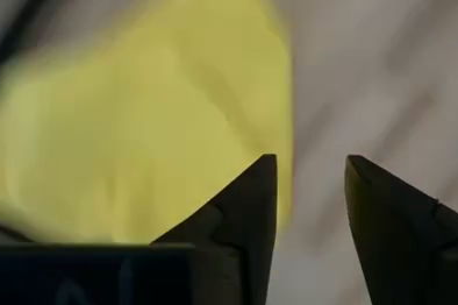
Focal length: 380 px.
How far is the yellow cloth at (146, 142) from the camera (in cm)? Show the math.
Actual size ~ 27.7 cm
Endpoints: (12, 227), (288, 54)
Size in pixels = sqrt((288 - 12)**2 + (227 - 54)**2) = 326 px
Distance = focal length * actual size / size in pixels = 380 * 27.7 / 326 = 32.3 cm
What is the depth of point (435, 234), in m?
0.06
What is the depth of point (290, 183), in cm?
35.8
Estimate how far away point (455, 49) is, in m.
0.35
